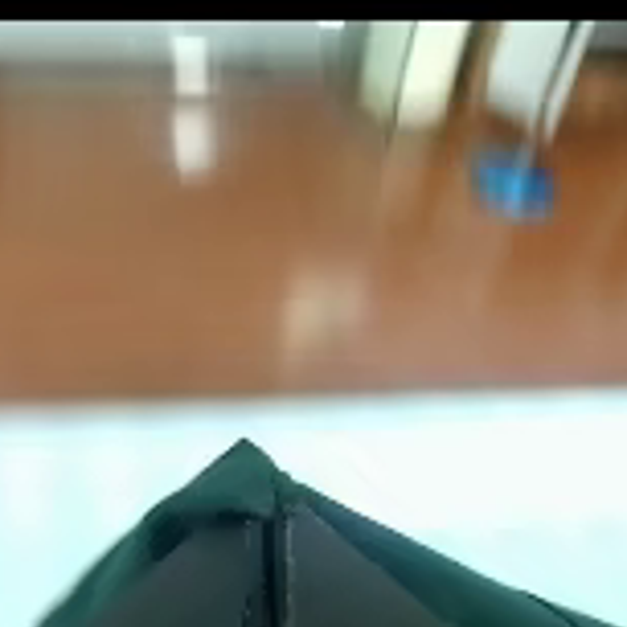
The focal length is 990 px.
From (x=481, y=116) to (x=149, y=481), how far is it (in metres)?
0.73

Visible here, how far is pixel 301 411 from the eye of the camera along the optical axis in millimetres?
869

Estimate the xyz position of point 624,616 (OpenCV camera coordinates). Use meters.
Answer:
(0.248, 0.242, 0.778)

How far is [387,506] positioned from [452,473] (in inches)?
2.87

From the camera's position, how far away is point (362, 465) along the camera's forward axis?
0.84 metres

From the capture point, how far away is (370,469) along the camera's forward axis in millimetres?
836

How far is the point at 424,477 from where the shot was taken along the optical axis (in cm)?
84.0

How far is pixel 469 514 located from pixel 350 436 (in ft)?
0.40

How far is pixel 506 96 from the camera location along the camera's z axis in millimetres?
1320

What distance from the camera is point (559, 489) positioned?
0.86m

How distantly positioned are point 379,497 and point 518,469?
137 mm

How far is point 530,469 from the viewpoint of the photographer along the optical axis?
0.87 metres

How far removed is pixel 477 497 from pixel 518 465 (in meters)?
0.06

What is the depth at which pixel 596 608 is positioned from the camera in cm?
77.8

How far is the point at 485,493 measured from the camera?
0.84 m

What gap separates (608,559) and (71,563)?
43.8 centimetres

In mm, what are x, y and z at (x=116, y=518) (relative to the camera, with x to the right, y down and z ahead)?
(-153, 160, 756)

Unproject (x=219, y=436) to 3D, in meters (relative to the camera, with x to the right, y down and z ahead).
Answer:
(-0.080, 0.105, 0.833)
